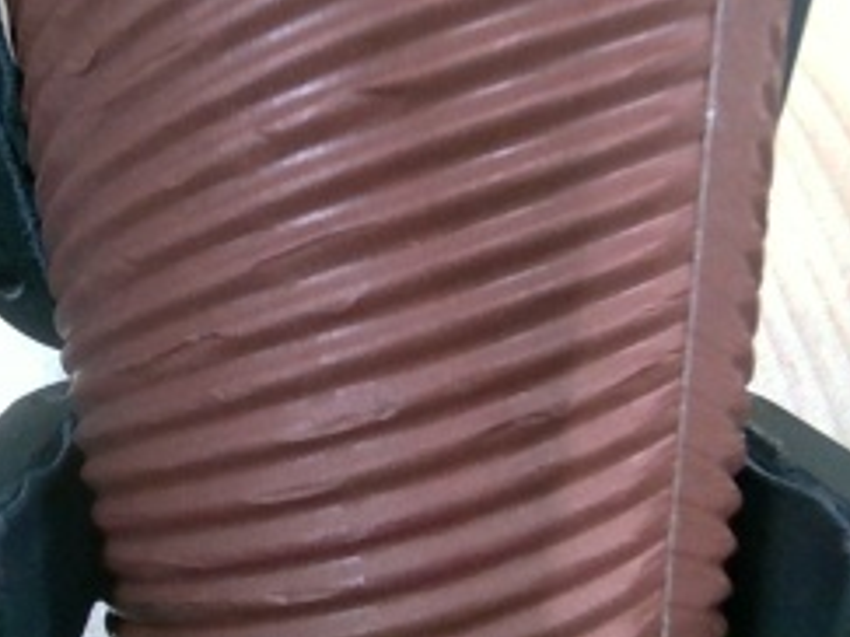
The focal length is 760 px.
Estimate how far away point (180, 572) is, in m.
0.064
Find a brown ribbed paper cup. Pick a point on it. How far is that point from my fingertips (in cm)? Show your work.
Where the fingertips would meet: pixel (380, 425), depth ≈ 11.2 cm
Brown ribbed paper cup: pixel (400, 169), depth ≈ 5.2 cm
Ahead = object depth - fingertip depth = 5.2 - 11.2 = -6.0 cm
Right of the fingertips ≈ -0.3 cm
Down from the fingertips ≈ -2.1 cm
Straight-line distance = √(ahead² + right² + down²) = √((-6.0)² + (-0.3)² + (-2.1)²) = 6.4 cm
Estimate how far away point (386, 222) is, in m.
0.053
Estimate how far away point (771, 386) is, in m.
0.160
